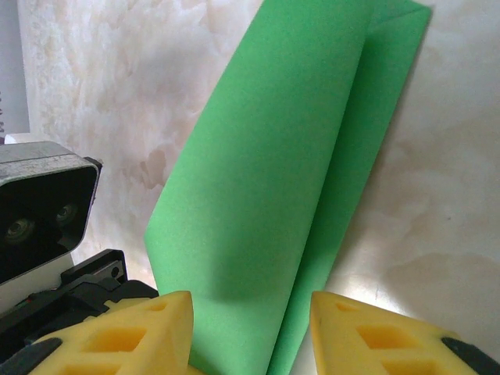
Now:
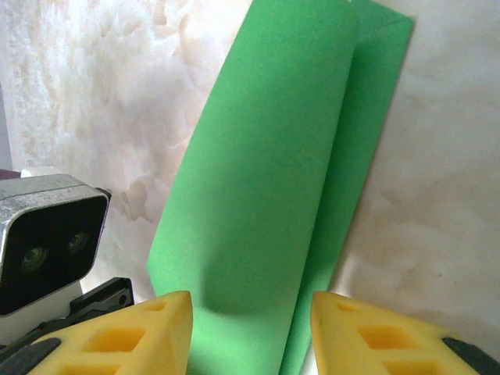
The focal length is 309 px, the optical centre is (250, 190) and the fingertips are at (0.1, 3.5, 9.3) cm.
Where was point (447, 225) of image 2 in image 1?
[457, 170]
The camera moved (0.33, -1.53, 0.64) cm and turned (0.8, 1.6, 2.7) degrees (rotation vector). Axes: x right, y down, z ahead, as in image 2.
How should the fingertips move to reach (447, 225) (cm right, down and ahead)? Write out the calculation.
Same point in image 1: (457, 170)
Lens distortion: small
Corrected for the turn = (457, 170) rotated by (-0.8, -1.6, -2.7) degrees = (443, 165)
Disparity in y = 165 − 225 = -60 px
Pixels from centre = 165 − 190 = -25 px
Depth = (focal length × move down − pixels from centre × move ahead) / disparity = (309 × (-1.53) − (-25) × 0.64) / (-60) = (-472.77 − (-16)) / (-60) = -456.77 / (-60) = 7.6 cm
Right of the camera = (x − centre x) × depth / focal length = (447 − 250) × 7.6 / 309 = 4.8 cm
Down from the camera = (y − centre y) × depth / focal length = (225 − 190) × 7.6 / 309 = 0.9 cm
From the fingertips = (right, down, depth) − fingertips = (4.8, 0.9, 7.6) − (0.1, 3.5, 9.3) = (4.7, -2.6, -1.7) cm
Between the fingers? no
